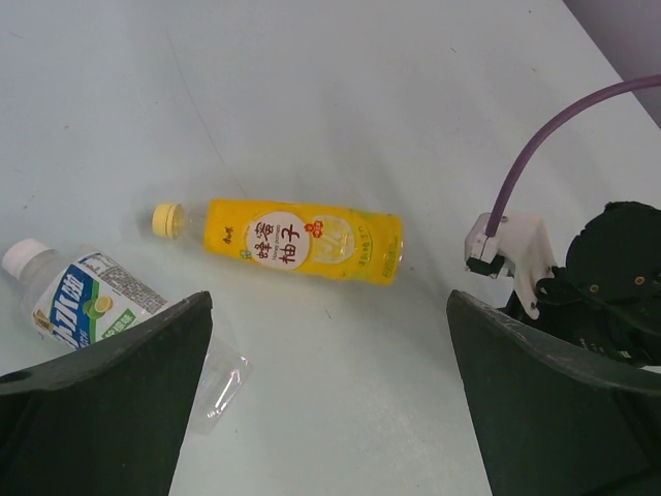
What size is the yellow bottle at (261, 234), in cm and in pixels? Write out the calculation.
Physical size ≈ 21.6 cm
Endpoints: (152, 222), (401, 250)
Apparent size = √((401 − 152)² + (250 − 222)²) = 251 px
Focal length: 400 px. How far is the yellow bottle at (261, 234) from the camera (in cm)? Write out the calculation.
Depth = focal length × physical size / apparent size = 400 × 21.6 / 251 = 34.4 cm
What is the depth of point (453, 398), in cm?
38.5
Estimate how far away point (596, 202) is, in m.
0.534
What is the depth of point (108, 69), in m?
0.425
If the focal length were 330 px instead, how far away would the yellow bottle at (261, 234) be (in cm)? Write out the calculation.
Depth = focal length × physical size / apparent size = 330 × 21.6 / 251 = 28.4 cm
